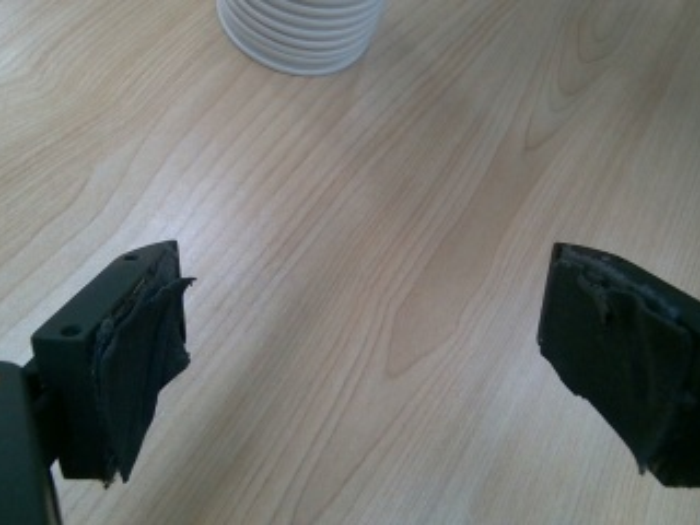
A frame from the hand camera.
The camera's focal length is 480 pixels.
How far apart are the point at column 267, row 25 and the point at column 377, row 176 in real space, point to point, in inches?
About 3in apart.

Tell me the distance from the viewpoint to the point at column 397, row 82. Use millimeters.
The point at column 397, row 82 sits about 220mm away.

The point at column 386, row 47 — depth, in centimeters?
Estimated at 23cm.

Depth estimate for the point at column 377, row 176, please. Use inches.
About 8in from the camera.

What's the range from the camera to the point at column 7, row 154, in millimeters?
The camera is 159mm from the point at column 7, row 154.

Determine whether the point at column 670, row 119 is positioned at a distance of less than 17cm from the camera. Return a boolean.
False

